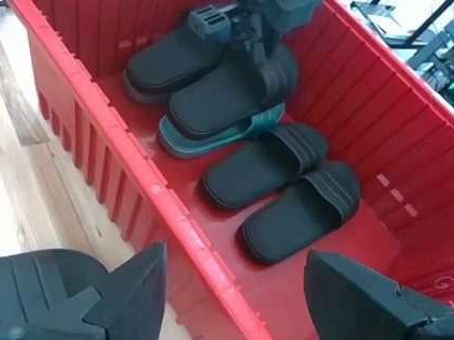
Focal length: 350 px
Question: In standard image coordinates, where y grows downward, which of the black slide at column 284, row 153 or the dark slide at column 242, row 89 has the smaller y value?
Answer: the dark slide

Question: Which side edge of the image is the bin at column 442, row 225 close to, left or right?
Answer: right

